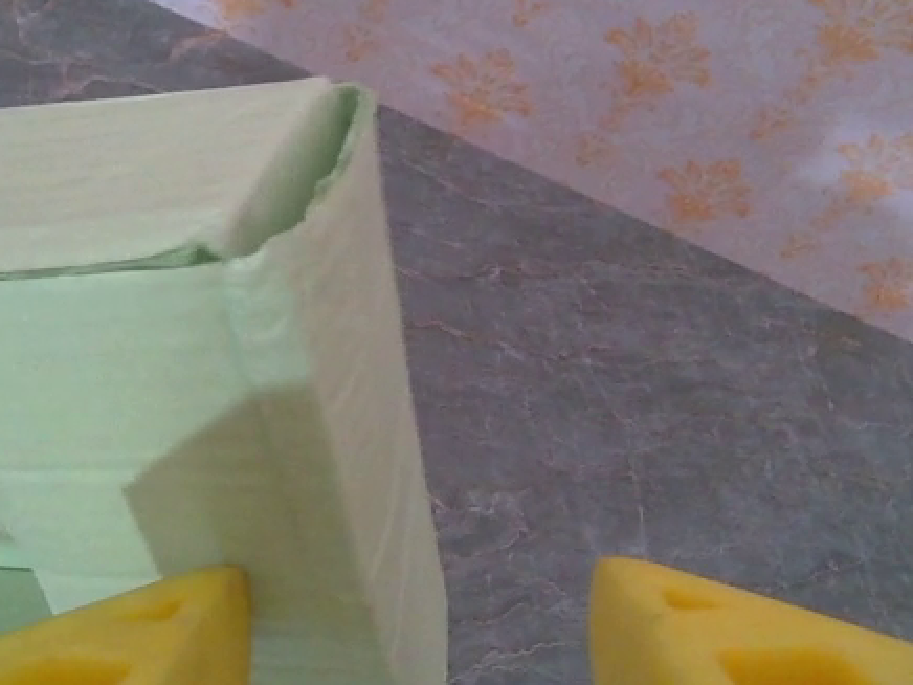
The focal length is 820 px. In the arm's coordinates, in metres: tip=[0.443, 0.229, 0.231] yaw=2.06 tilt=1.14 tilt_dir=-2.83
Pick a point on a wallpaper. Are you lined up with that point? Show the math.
Wallpaper: pixel (771, 21)
Where the gripper would land, going straight down: (409, 603)
Error right in the image ~ 0.210 m
Error up in the image ~ 0.311 m
Image right, in the arm's axes = (cos(yaw), sin(yaw)) = (cos(2.06), sin(2.06)) = (-0.470, 0.883)
Image up, in the arm's axes = (-sin(yaw), cos(yaw)) = (-0.883, -0.470)
Move = error right * image right + error up * image up = 0.210 * (-0.470, 0.883) + 0.311 * (-0.883, -0.470) = (-0.373, 0.039) m
Target = tip + move = (0.443, 0.229) + (-0.373, 0.039) = (0.070, 0.268) m
Distance to move = sqrt((-0.373)**2 + 0.039**2) = 0.375 m
Lined up (within 0.02 m)? 0.375 >= 0.02, so no
